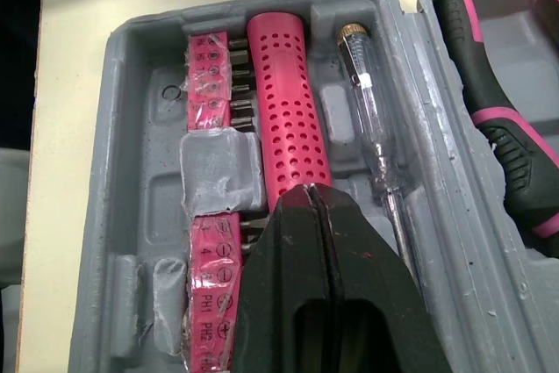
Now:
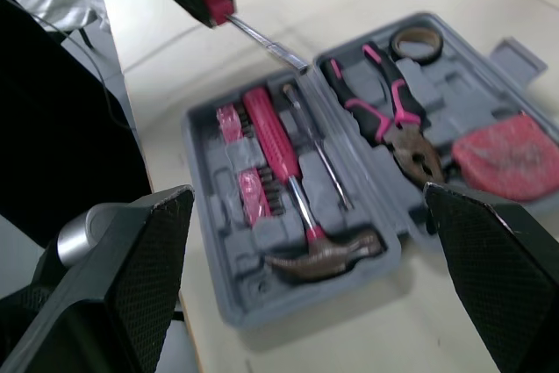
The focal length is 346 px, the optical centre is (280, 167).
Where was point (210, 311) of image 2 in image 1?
out of view
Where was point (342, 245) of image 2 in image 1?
out of view
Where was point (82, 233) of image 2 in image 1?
out of view
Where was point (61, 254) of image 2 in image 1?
out of view
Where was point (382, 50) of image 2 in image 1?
out of view
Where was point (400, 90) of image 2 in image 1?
out of view
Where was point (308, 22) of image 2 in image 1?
out of view
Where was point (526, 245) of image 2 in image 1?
on the gripper
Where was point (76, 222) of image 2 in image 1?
out of view
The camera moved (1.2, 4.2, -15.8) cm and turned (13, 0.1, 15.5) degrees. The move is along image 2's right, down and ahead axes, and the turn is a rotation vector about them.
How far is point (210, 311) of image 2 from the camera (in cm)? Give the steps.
In image 1: out of view, so can't triangulate
Depth by eye ≈ 22.8 cm
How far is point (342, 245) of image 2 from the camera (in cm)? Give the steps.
In image 1: out of view, so can't triangulate
Depth by eye ≈ 21.8 cm
